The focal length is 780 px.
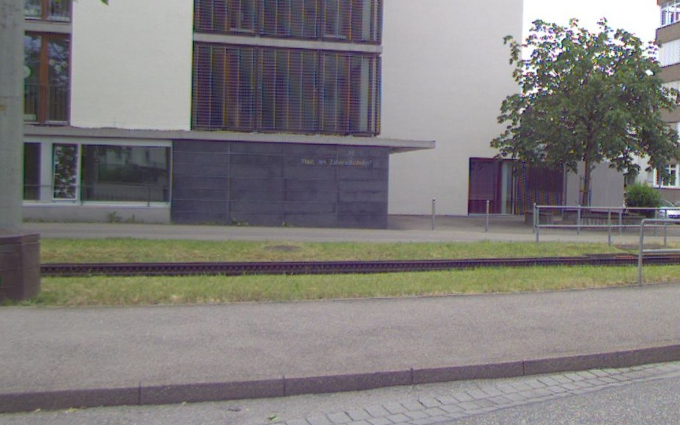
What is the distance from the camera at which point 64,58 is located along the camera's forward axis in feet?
71.3

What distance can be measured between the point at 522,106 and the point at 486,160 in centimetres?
411

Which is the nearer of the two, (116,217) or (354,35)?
(116,217)

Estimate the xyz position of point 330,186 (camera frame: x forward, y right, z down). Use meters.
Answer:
(21.55, -0.23, -0.71)

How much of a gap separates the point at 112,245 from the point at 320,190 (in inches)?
310

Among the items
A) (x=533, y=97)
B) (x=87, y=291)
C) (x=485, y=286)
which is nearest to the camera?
(x=87, y=291)

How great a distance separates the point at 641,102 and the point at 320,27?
37.6 ft

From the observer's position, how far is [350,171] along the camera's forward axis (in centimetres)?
2160

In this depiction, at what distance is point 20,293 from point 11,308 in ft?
2.35

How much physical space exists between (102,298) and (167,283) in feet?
3.19

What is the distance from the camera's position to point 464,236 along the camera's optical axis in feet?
57.0

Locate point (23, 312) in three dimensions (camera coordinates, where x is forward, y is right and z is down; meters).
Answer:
(7.64, -2.91, 0.88)

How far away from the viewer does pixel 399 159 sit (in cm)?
3214

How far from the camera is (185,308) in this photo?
26.2 ft

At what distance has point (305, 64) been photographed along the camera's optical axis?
22806mm

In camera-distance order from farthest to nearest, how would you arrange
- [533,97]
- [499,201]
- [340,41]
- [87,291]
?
1. [499,201]
2. [533,97]
3. [340,41]
4. [87,291]

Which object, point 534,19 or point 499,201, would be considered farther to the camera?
point 499,201

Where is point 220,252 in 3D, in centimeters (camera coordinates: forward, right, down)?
(1487, -220, 70)

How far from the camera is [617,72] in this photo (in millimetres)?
25297

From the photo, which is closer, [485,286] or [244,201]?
[485,286]

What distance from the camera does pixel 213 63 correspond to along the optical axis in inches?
879

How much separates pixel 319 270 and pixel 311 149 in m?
10.1

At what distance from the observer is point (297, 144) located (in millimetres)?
21320
